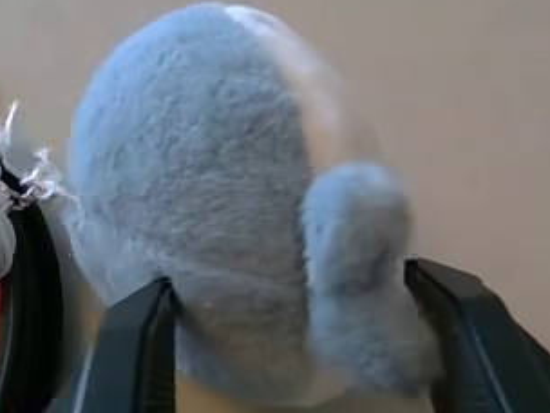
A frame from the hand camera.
**How far from the camera would you say point x=69, y=96 is?**
231 mm

**From the camera, how far is point x=496, y=274?**
195 mm

**does the camera sit more than 100 mm from point x=44, y=332**
yes

**How far into the scene is point x=53, y=209, counting from the camera?**
207 mm

**Please compute the straight-line distance between point x=496, y=274 and point x=44, y=332.**
123 mm

